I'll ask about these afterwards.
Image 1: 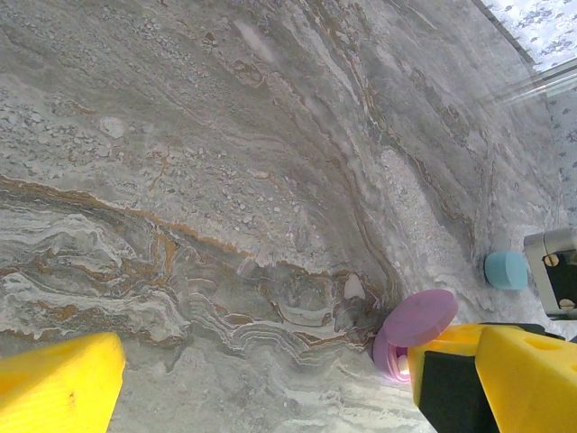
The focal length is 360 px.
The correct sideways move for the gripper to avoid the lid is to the left.
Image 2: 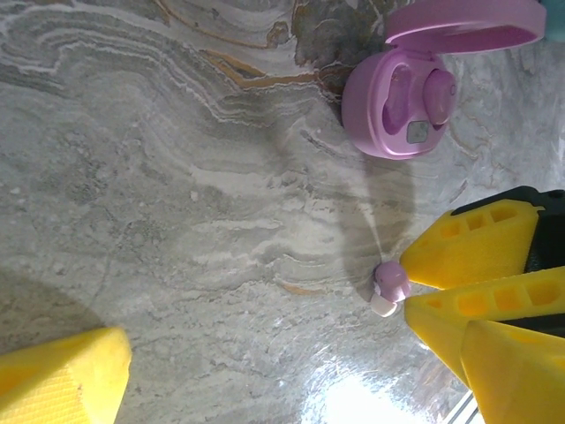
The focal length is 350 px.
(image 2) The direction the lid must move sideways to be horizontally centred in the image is left.
